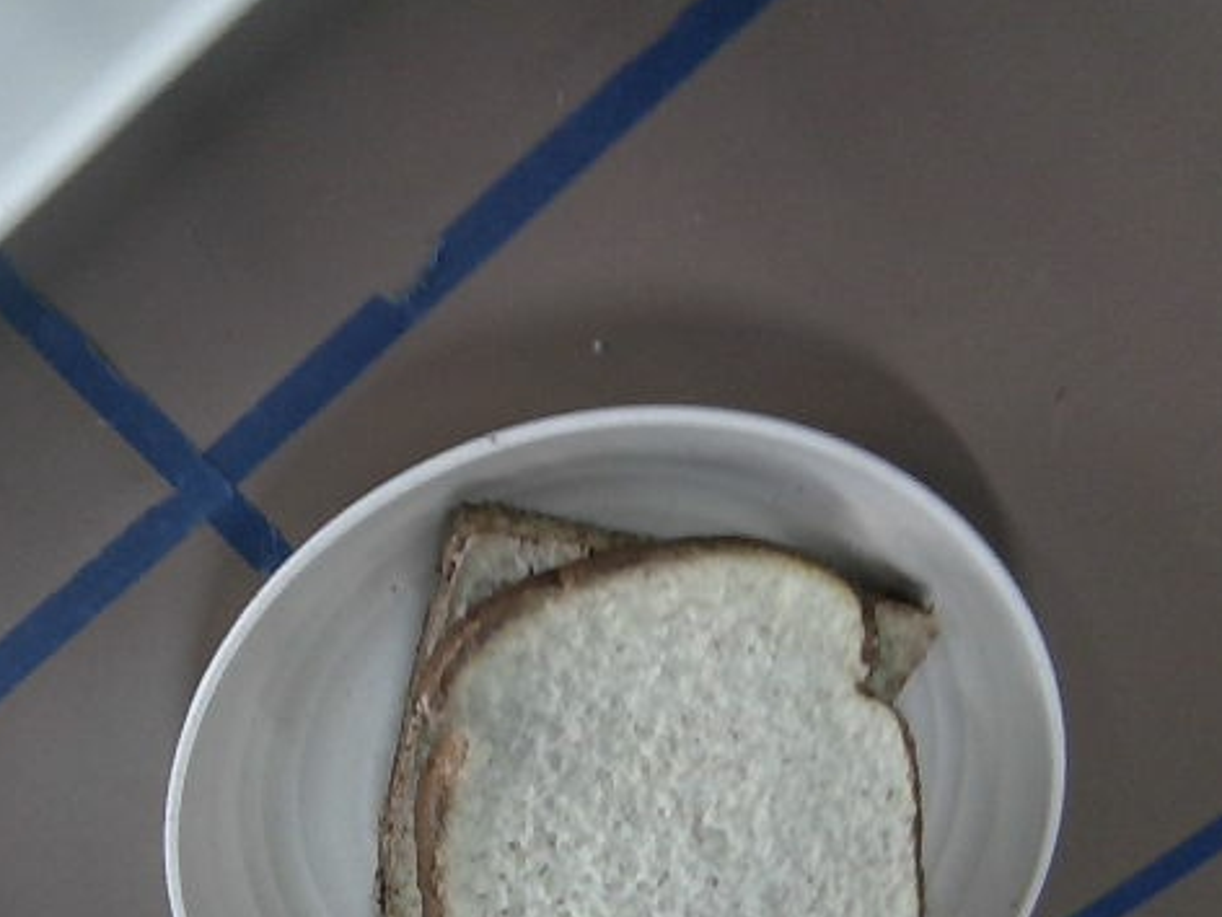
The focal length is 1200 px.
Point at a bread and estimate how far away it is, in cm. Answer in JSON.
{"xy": [669, 793], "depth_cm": 24.1}
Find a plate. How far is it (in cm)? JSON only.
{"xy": [288, 734], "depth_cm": 26.4}
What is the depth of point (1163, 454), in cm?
26.4
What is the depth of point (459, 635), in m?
0.235
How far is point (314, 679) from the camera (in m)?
0.260
